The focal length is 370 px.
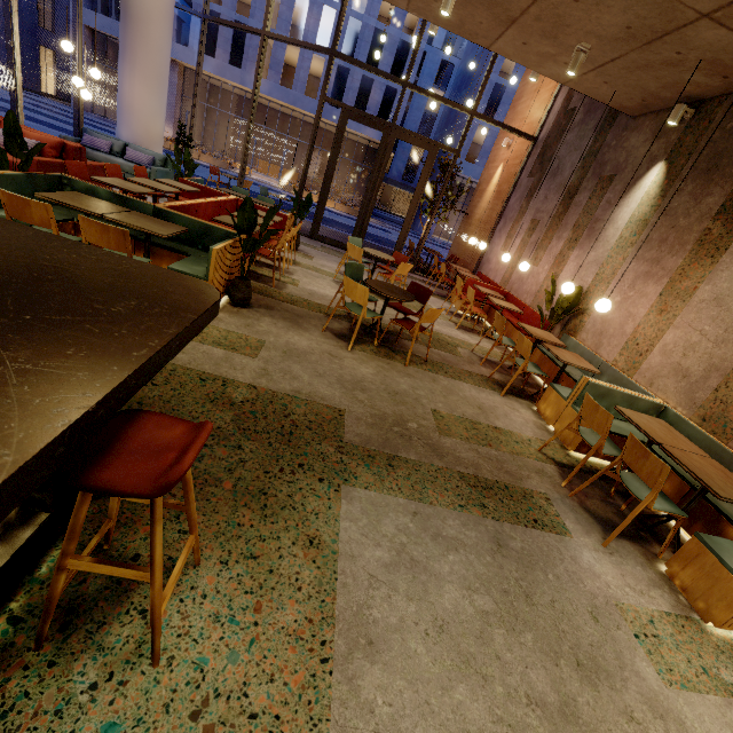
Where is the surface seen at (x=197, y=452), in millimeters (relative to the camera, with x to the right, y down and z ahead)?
(-562, 288, 1219)

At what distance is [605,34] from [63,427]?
7.06m

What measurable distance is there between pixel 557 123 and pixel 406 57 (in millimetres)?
29673

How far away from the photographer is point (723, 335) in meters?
4.25

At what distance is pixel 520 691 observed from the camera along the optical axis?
6.08 ft

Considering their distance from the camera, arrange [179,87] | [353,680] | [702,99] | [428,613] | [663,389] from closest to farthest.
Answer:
[353,680] → [428,613] → [663,389] → [702,99] → [179,87]

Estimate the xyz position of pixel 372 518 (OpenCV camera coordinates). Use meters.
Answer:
(0.04, 1.04, 2.51)

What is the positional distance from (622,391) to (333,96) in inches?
1442

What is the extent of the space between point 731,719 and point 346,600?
2319 millimetres

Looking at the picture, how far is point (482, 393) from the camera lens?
509 cm

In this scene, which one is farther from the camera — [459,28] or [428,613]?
[459,28]

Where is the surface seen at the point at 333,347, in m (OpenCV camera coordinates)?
(-0.43, -0.25, 4.79)

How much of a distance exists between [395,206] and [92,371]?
67.7m

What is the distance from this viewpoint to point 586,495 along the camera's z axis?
12.0 ft

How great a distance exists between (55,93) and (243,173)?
1550 inches

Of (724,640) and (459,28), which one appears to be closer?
(724,640)

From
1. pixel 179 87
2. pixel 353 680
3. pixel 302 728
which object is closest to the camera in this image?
pixel 302 728

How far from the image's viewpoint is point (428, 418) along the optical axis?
397 cm

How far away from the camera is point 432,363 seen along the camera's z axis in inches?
215

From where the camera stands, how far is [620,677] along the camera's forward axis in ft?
6.87

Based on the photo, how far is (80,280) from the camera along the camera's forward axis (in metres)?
1.54

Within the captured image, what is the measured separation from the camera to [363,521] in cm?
246

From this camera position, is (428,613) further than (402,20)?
No
